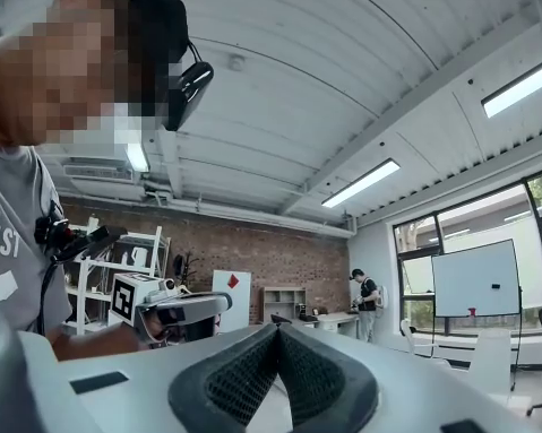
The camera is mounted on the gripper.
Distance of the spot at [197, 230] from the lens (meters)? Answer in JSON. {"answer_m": 2.86}
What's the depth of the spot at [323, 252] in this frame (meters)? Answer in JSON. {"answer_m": 3.70}
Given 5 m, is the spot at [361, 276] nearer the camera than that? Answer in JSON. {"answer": true}
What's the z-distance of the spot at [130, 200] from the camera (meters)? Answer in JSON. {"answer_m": 2.52}
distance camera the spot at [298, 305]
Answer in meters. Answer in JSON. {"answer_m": 2.88}
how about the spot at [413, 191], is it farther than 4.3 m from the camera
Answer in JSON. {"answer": false}
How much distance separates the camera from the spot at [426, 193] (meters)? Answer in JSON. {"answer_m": 2.37}
